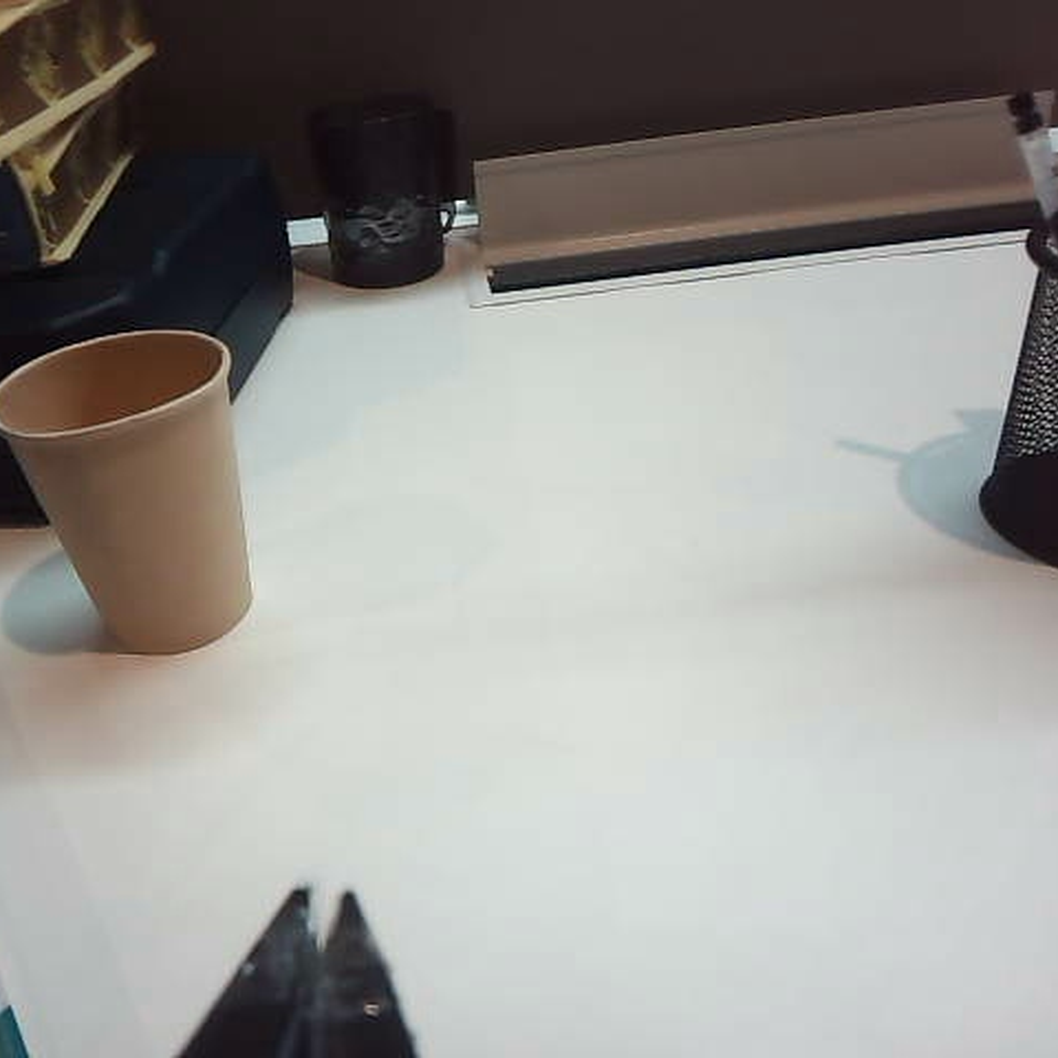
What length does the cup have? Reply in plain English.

At full length, the cup measures close to 10.8 cm.

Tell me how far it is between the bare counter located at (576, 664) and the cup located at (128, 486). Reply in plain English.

The direct distance between the bare counter and the cup works out to 15.0 cm.

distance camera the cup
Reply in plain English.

The photo places the cup at a depth of 30.4 cm.

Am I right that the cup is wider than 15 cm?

No.

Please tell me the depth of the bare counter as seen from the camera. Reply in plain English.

The bare counter has a depth from the camera of 32.0 cm.

